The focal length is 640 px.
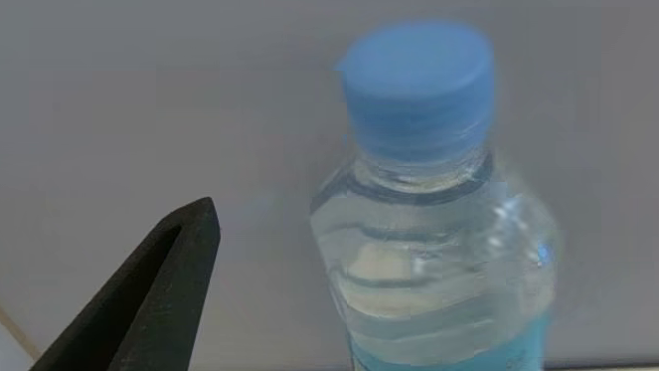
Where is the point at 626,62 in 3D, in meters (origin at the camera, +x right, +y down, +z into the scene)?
(0.082, -0.034, 0.170)

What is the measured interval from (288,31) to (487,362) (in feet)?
0.333

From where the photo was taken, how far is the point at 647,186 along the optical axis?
19.7cm

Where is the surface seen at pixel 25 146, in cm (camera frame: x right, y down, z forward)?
(-9.2, -1.1, 21.3)

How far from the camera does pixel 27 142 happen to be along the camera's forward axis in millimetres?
212

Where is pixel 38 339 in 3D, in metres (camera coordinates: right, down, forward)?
(-0.120, 0.065, 0.281)

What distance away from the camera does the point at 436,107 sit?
0.428 ft

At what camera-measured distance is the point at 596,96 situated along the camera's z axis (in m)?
0.178

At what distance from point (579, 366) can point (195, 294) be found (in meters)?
0.215

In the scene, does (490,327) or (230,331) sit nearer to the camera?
(490,327)

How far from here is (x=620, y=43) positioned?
0.548ft

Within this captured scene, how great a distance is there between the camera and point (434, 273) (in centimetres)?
14.5

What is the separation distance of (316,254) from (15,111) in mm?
102

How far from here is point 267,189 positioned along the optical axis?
8.46 inches

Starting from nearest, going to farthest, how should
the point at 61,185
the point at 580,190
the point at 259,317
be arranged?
the point at 580,190 → the point at 61,185 → the point at 259,317

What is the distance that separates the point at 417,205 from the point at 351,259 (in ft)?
0.071

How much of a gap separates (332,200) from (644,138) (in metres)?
0.099

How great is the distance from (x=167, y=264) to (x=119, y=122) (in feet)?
0.363

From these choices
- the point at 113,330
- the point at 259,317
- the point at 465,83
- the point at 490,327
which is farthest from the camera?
the point at 259,317

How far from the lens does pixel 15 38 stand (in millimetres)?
189

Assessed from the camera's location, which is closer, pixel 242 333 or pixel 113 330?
pixel 113 330

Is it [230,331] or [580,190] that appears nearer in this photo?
[580,190]

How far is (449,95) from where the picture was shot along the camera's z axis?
130 mm
